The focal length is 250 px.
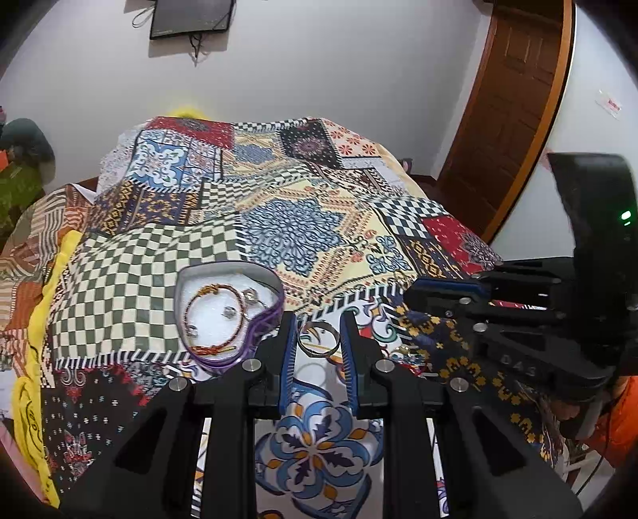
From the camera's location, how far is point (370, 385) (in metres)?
0.07

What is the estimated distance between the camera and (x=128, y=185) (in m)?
0.31

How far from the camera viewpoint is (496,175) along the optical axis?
143.7 centimetres

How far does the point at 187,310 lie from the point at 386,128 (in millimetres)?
1799

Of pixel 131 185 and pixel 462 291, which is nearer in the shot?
pixel 462 291

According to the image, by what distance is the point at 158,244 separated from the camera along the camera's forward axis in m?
0.25

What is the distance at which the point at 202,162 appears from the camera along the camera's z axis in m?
0.45

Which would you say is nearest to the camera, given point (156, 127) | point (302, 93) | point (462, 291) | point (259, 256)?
point (462, 291)

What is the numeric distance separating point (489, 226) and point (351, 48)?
50.89 inches

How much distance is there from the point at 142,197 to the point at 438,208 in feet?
1.72

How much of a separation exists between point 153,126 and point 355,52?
49.67 inches

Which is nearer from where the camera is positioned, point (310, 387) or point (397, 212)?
point (310, 387)

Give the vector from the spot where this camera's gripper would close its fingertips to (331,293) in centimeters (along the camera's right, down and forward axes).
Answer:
(1.1, -0.2, 8.9)

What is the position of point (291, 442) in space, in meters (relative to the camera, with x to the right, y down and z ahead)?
(-0.019, 0.121, 0.126)

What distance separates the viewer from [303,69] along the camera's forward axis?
1.07 m

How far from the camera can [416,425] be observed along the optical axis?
51mm

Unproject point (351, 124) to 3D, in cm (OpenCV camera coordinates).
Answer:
(20.8, -88.0, 145.6)

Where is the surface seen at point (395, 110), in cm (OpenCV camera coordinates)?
(54.1, -105.1, 147.3)

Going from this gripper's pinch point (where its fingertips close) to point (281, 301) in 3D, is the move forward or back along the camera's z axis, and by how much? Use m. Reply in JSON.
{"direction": "forward", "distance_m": 0.069}

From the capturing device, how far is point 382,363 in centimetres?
8.0

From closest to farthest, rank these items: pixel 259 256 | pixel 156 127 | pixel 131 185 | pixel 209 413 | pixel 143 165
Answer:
pixel 209 413 < pixel 259 256 < pixel 131 185 < pixel 143 165 < pixel 156 127

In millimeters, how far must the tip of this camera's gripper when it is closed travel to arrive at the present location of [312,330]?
67

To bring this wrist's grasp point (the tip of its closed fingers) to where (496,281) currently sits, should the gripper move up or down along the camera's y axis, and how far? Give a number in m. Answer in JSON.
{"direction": "up", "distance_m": 0.019}

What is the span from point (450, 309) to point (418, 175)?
7.395 feet

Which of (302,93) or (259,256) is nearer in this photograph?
(259,256)

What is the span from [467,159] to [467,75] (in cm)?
77.8

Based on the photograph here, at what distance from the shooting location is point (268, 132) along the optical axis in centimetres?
67.4
